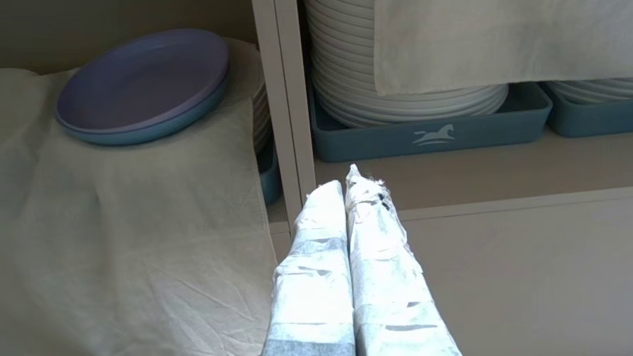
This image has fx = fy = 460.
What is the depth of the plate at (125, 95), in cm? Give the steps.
True size ≈ 18.4 cm
Edges: (58, 120), (228, 59)
Size in the image = √((228 - 58)² + (120 - 59)²) = 181 px
Distance from the camera = focal length · true size / size in the image = 460 · 18.4 / 181 = 46.8 cm
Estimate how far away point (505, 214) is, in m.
0.45
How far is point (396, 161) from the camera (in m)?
0.50
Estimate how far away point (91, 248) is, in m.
0.46
